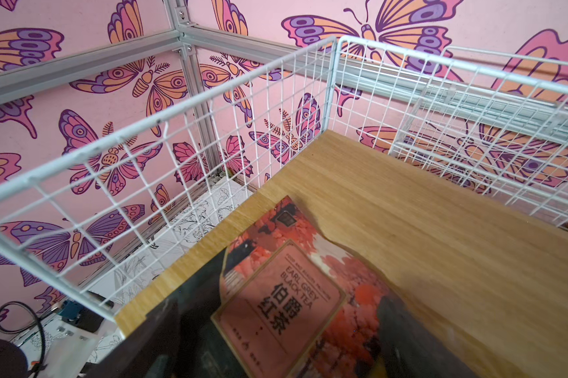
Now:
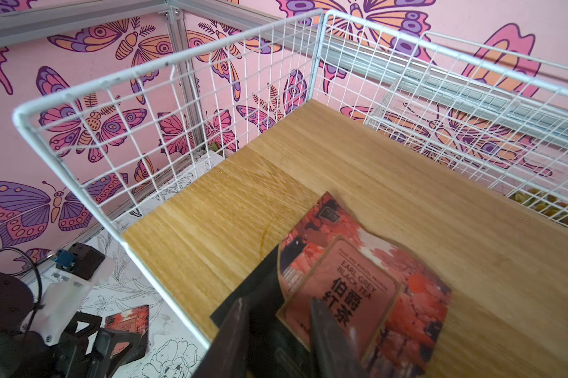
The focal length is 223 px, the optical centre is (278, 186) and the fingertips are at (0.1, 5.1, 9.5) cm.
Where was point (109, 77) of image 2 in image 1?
[91, 145]
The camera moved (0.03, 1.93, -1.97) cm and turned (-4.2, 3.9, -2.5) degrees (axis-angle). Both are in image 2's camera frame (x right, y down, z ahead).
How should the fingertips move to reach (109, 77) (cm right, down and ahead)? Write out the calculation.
Same point in image 1: (91, 145)
Lens distortion: small
Corrected for the turn = (91, 145) rotated by (4.2, -3.9, 2.5) degrees = (62, 115)
Disparity in x = 62 - 109 = -47 px
Pixels from centre = 62 - 278 = -216 px
Depth = (focal length * move right - pixels from centre * move ahead) / disparity = (223 * 0.03 - (-216) * (-1.97)) / (-47) = (6.69 - 425.52) / (-47) = -418.83 / (-47) = 8.9 cm
Right of the camera: about -6.8 cm
Down from the camera: about -4.1 cm
Offset = (right, down, depth) - fingertips = (-6.8, -4.1, 8.9) - (0.1, 5.1, 9.5) = (-6.9, -9.2, -0.6) cm
Is that point where the fingertips would close? no
